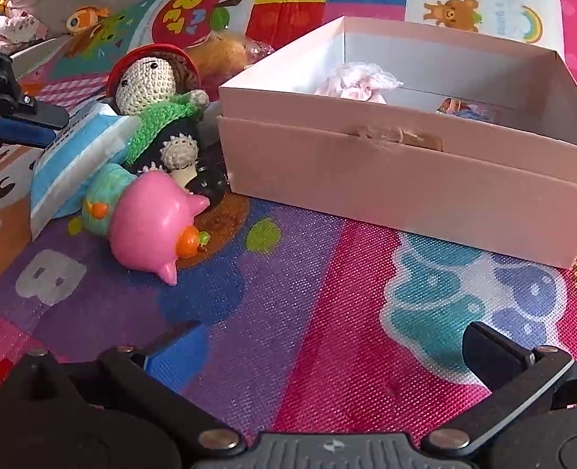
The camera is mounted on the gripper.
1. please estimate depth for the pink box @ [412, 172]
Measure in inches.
About 6.6 inches
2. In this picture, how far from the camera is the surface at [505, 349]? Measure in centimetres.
About 9.2 centimetres
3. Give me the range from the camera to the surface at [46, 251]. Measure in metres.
About 0.213 metres
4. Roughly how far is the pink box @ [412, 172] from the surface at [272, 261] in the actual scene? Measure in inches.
About 3.1 inches
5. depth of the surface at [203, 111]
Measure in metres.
About 0.252 metres
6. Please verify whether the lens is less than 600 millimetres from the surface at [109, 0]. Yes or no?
No
